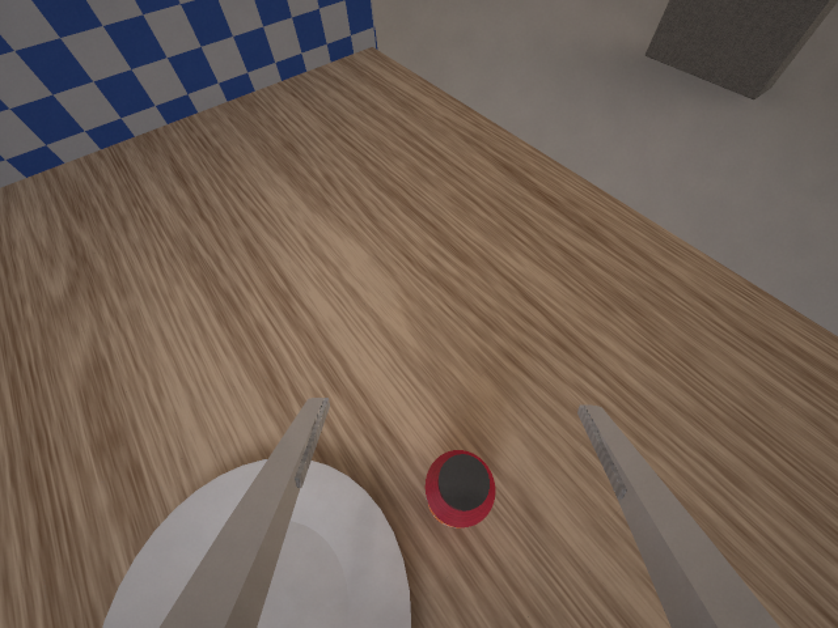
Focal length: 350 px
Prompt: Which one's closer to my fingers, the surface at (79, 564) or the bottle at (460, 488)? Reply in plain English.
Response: It's the bottle at (460, 488).

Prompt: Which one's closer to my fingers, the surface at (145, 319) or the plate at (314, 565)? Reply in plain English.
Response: It's the plate at (314, 565).

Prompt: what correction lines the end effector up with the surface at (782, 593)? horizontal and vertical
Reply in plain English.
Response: That's 253 mm to the right and 211 mm down.

